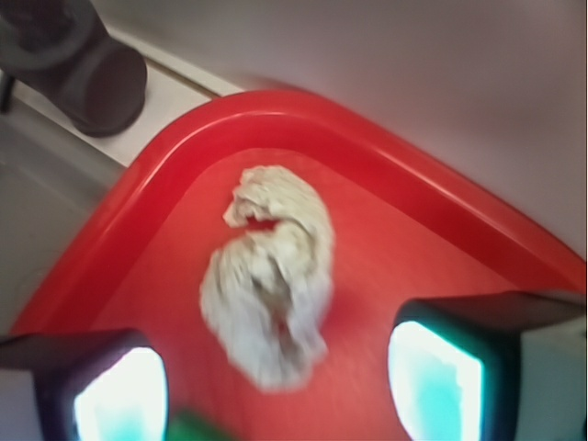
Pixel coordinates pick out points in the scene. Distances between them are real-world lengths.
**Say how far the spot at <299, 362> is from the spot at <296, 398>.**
2.3 cm

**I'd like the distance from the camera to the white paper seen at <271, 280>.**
9.9 cm

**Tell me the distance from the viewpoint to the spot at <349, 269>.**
12.3 cm

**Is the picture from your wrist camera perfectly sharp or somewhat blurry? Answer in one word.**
Blurry

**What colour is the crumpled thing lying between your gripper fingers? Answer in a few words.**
Off-white

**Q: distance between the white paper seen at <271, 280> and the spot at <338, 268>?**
3.6 cm

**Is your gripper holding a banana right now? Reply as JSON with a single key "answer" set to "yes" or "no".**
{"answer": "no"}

